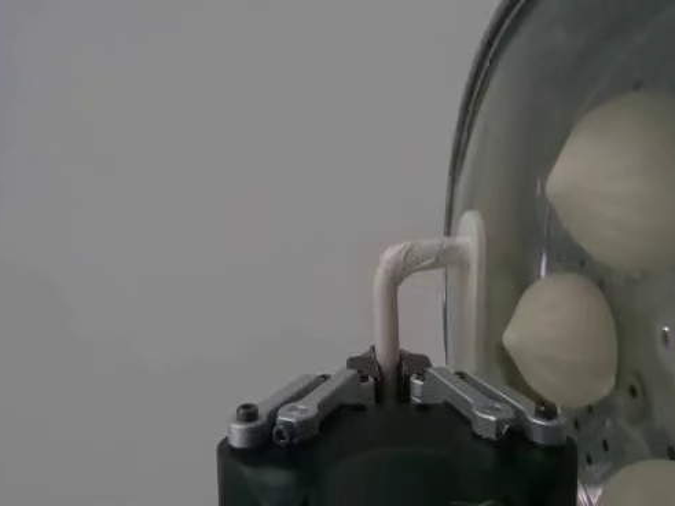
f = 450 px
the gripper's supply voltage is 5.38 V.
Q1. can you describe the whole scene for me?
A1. a dark gripper with silver linkages comes in from the bottom and holds a bent white rod with a flat end. on the right is part of a round, shiny container with holes in its base and a few pale, pointed bun-like pieces in it. the rest is a plain grey surface.

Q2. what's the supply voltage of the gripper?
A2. 5.38 V

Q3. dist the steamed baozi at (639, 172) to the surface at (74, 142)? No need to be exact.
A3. Roughly 20 inches in a straight line.

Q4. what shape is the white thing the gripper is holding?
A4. it's a rod bent at about a right angle, like a hook.

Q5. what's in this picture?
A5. a gripper holds a bent white rod next to a round container with pale, bun-like pieces inside.

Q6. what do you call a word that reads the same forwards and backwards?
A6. it's called a palindrome.

